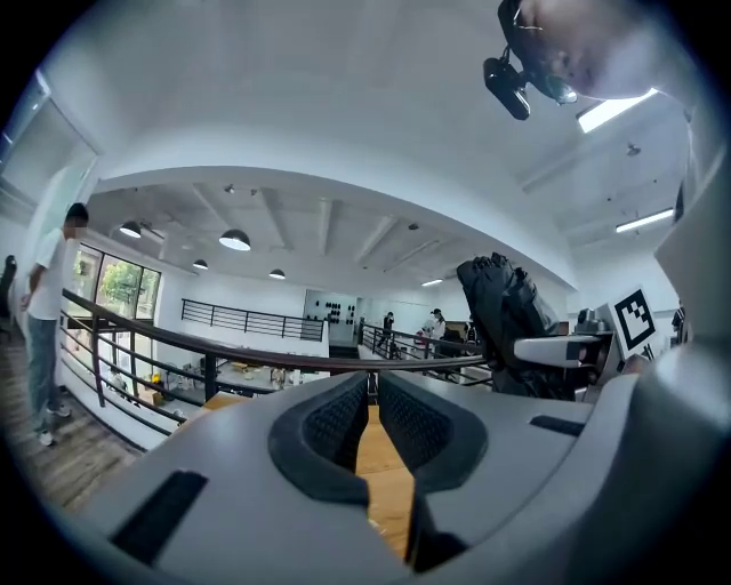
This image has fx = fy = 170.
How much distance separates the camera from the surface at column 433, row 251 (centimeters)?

504 centimeters.

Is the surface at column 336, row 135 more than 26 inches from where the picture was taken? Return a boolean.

True

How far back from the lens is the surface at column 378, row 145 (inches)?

50 inches.

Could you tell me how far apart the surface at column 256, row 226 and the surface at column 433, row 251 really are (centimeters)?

529 centimeters.

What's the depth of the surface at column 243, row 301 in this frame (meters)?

5.73 meters.

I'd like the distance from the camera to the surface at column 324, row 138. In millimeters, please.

1120 millimeters.

